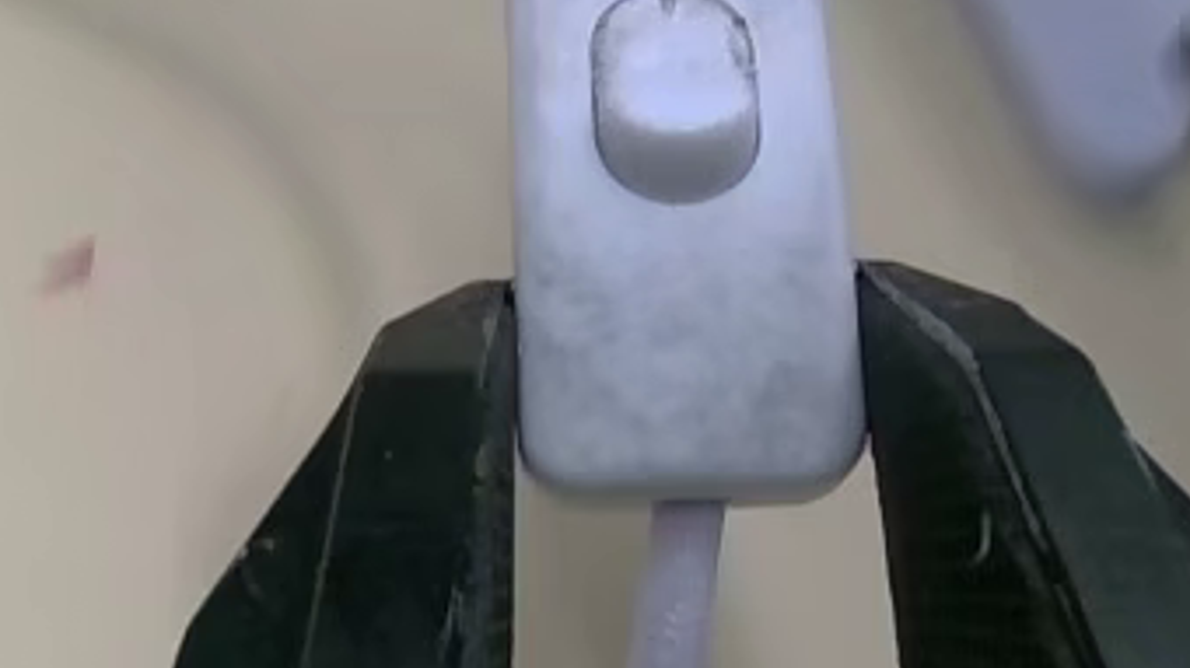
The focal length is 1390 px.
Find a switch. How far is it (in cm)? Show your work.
Pixel: (659, 176)
Opposite edges: (593, 94), (757, 94)
Span in the image = 757 - 593 = 164 px
Real span ≈ 1.1 cm
Depth = focal length × real span / span in the image = 1390 × 1.1 / 164 = 9.3 cm
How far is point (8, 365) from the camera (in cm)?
15.8
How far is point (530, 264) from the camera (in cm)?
9.4
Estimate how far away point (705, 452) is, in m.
0.090
